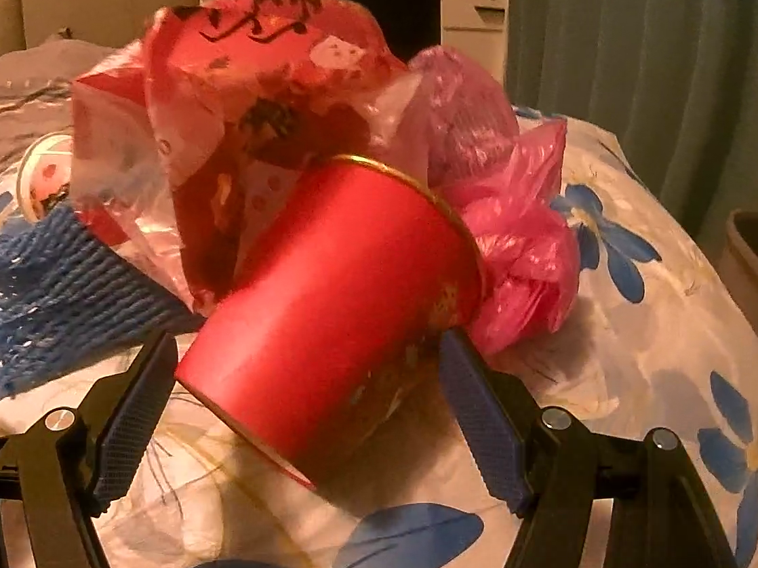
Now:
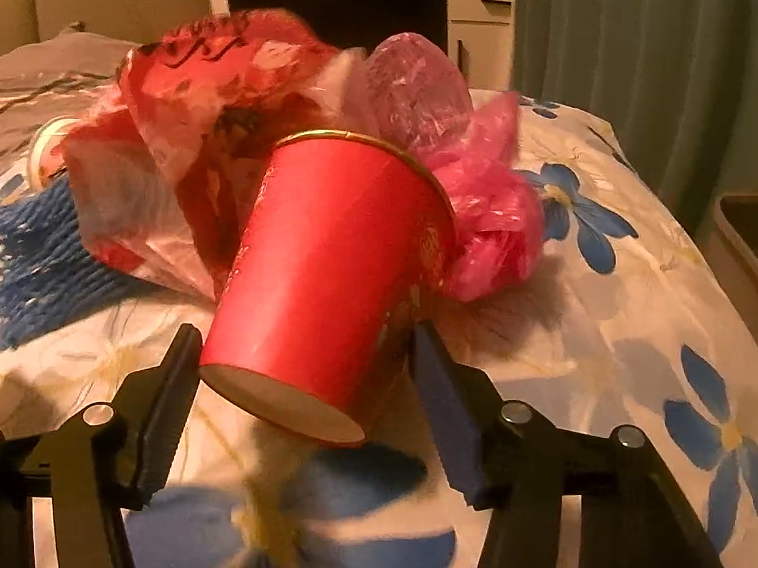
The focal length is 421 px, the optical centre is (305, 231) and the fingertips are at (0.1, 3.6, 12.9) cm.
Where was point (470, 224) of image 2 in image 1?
[502, 267]
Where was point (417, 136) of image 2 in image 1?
[454, 165]
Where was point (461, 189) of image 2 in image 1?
[496, 229]
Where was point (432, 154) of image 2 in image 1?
[469, 185]
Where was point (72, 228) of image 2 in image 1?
[73, 264]
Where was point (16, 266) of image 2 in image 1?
[10, 304]
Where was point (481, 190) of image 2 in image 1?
[518, 232]
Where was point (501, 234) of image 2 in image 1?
[535, 282]
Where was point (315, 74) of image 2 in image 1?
[375, 88]
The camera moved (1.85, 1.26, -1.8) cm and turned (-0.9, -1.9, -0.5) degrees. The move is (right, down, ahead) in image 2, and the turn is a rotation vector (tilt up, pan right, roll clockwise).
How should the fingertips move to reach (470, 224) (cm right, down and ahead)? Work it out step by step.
Match in image 1: (502, 267)
Lens distortion: too large to triangulate
Depth ≈ 14.3 cm
Right of the camera ≈ 5.9 cm
Down from the camera ≈ -0.2 cm
From the fingertips = (right, down, depth) - fingertips = (5.9, -0.2, 14.3) - (0.1, 3.6, 12.9) = (5.8, -3.8, 1.4) cm
Between the fingers? no
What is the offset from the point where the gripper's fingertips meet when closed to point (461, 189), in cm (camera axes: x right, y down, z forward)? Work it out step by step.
Match in image 1: (496, 229)
Lens distortion: too large to triangulate
Depth ≈ 15.1 cm
Right of the camera ≈ 5.9 cm
Down from the camera ≈ -1.6 cm
From the fingertips = (right, down, depth) - fingertips = (5.9, -1.6, 15.1) - (0.1, 3.6, 12.9) = (5.8, -5.2, 2.2) cm
Between the fingers? no
